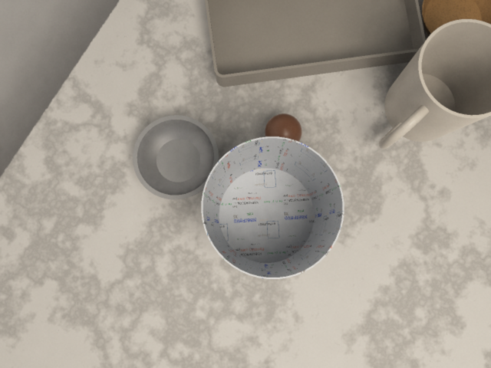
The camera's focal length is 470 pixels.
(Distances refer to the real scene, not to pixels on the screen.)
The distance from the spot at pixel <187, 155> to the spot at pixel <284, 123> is 11.4cm.
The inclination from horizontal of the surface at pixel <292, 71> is 89°.
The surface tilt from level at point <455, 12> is 0°.
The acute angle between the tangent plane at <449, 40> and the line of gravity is 2°.
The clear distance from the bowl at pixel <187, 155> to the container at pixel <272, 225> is 1.4cm.
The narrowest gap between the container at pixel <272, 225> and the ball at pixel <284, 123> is 1.5cm.
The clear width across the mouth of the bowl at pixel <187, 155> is 8.2cm.
